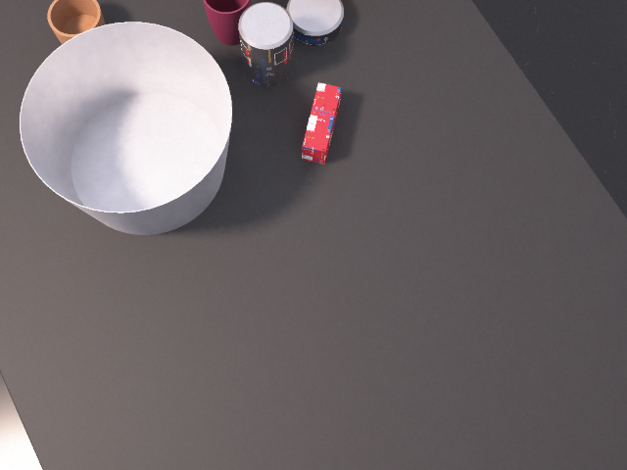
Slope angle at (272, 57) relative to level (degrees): 90
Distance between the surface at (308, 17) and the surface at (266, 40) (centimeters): 12.8
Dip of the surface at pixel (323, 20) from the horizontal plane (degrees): 0
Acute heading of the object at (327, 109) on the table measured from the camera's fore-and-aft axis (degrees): 9
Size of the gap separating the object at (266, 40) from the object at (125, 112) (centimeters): 6.9
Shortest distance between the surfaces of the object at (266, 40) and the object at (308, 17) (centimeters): 2.1
